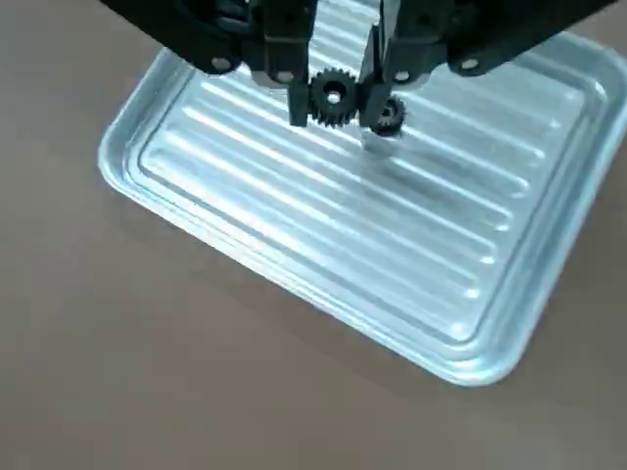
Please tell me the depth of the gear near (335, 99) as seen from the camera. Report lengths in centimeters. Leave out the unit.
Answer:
15.2
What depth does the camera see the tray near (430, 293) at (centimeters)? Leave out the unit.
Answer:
19.8
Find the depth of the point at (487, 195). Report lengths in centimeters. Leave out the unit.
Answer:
20.6
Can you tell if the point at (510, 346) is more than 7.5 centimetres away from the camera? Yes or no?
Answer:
Yes.
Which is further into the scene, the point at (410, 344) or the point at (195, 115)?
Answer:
point at (195, 115)
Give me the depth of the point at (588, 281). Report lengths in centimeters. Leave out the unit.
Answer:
19.7
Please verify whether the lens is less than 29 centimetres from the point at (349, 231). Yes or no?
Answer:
Yes.
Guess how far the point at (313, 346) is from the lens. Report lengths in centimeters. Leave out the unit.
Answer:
20.5
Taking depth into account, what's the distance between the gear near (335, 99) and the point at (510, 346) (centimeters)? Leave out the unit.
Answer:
14.2
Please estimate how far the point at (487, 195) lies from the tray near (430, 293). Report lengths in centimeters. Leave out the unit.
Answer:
6.2
